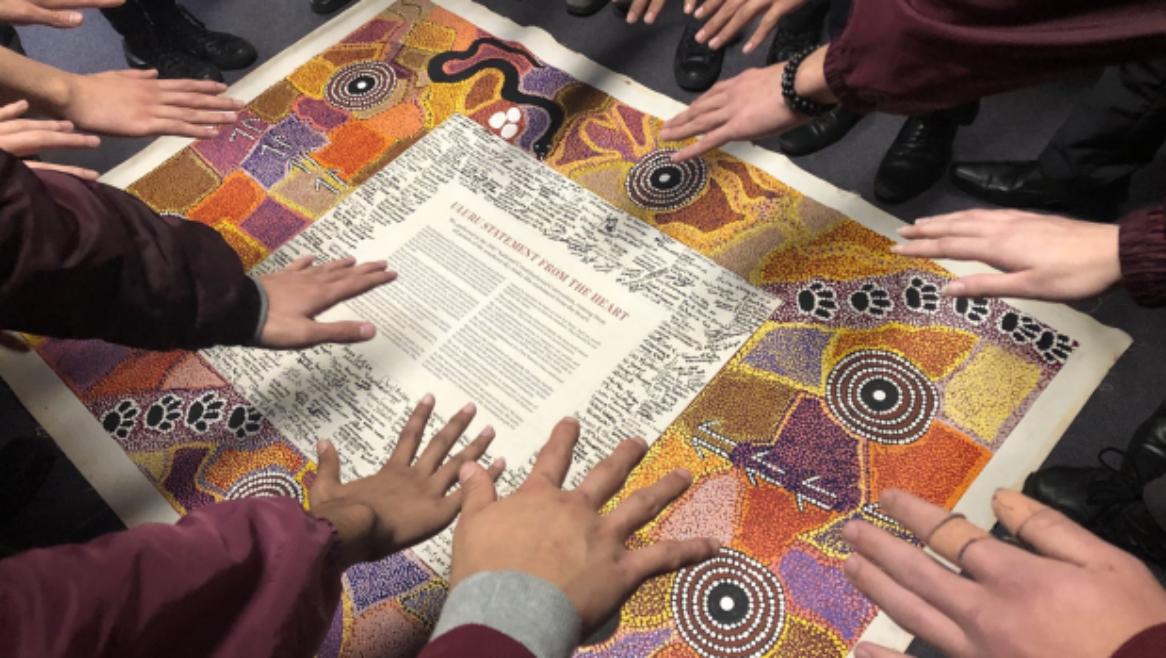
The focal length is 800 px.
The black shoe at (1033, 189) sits 1.185 m from the camera.
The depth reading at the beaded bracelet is 0.968 m.
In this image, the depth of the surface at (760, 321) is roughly 1.082 m.
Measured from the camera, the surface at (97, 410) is 1.094 m away.
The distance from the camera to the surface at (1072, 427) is 1.029 m.
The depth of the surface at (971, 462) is 0.970 m.
